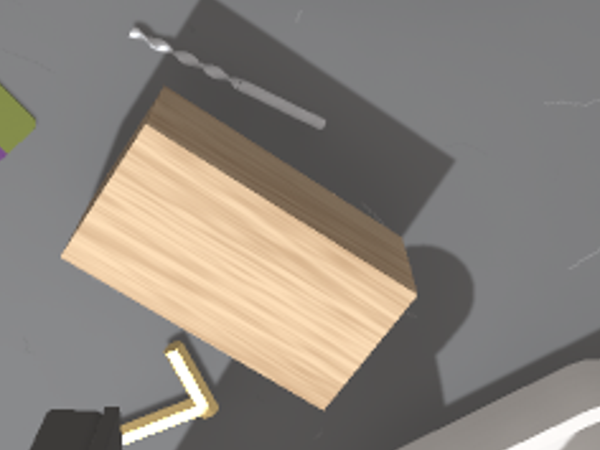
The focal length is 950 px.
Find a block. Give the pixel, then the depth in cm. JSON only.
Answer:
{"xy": [242, 250], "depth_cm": 26.0}

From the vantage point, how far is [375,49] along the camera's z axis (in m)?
0.28

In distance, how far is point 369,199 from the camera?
0.30 m

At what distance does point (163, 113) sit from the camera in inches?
10.31

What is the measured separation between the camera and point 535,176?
0.29 m

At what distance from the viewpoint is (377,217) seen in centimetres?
30.0

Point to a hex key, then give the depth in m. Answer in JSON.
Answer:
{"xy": [179, 410], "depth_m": 0.320}

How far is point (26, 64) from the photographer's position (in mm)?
280
